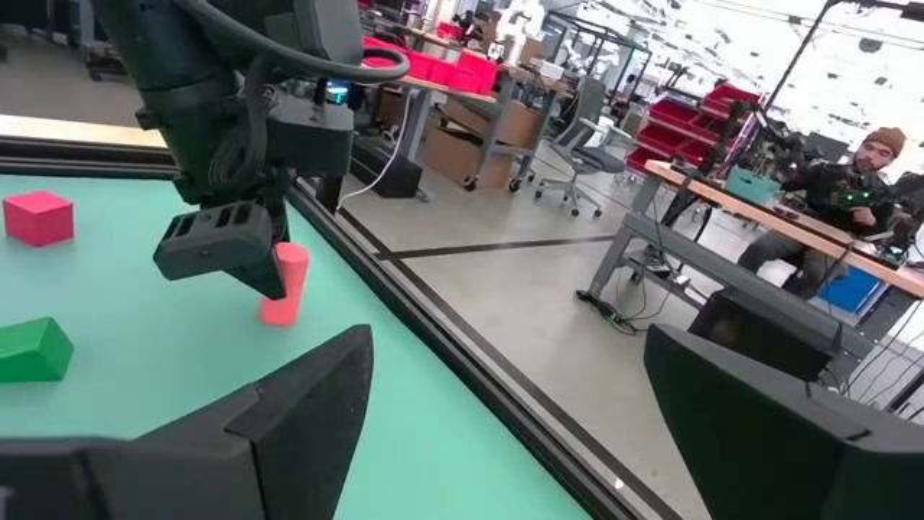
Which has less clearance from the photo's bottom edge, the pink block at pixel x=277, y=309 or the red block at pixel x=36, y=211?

the pink block

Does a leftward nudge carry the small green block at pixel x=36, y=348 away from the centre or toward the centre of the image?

away from the centre

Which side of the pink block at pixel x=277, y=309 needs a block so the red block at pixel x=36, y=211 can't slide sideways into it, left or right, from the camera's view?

left

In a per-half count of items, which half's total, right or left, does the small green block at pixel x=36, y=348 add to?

left

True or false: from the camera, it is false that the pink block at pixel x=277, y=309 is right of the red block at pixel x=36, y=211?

false

